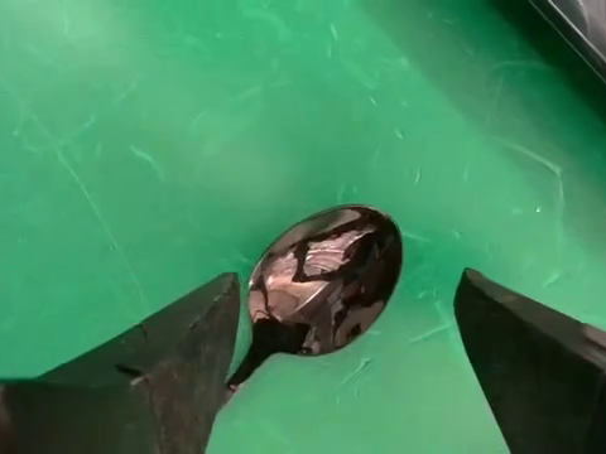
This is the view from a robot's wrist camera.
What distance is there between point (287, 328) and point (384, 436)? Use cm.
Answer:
Approx. 6.5 cm.
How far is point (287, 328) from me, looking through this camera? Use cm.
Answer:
Approx. 12.7 cm.
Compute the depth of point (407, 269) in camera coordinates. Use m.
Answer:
Approx. 0.146 m.
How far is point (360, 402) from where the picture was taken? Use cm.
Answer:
Approx. 15.2 cm.
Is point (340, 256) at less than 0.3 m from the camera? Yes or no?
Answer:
Yes.
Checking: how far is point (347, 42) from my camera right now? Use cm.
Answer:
Approx. 14.3 cm.
